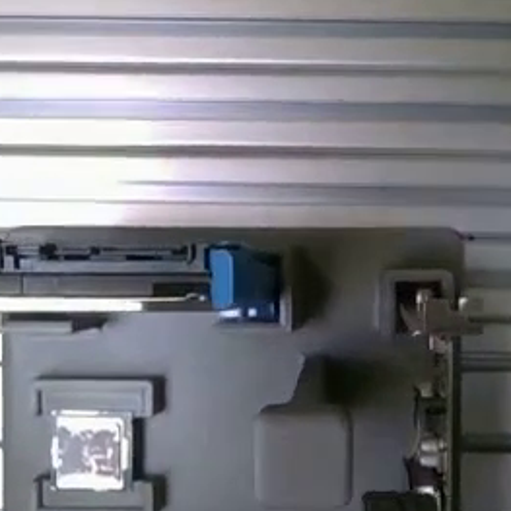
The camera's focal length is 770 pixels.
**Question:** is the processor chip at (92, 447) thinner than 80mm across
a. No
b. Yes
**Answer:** b. Yes

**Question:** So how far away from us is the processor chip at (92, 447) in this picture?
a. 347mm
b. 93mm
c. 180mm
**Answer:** a. 347mm

